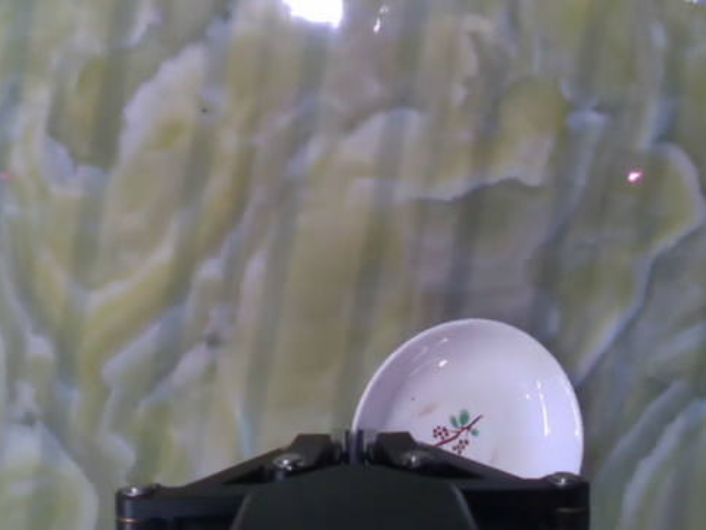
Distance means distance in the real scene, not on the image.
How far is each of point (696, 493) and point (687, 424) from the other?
3.3cm

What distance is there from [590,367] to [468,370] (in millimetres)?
62

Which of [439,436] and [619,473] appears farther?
[619,473]

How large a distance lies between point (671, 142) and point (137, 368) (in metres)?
0.256

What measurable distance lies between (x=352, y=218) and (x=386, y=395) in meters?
0.077

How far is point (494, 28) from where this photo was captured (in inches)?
11.45

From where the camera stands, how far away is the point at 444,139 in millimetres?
291

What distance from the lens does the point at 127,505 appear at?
0.111m

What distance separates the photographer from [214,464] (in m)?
0.289

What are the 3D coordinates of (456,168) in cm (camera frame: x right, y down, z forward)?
(4.6, -4.3, 29.2)

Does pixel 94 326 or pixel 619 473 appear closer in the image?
pixel 94 326

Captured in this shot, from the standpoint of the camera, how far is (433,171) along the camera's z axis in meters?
0.291

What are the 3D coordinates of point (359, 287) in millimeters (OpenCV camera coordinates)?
(3, 10, 291)

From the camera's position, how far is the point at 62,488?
284 mm

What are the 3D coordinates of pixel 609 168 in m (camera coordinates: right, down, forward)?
(0.115, -0.043, 0.297)

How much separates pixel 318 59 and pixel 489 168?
3.47 inches

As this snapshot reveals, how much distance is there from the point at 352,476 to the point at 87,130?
21.9 centimetres

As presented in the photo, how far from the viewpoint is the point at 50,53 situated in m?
0.276

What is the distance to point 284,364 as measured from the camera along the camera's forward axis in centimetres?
29.0

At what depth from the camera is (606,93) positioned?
29.6 centimetres
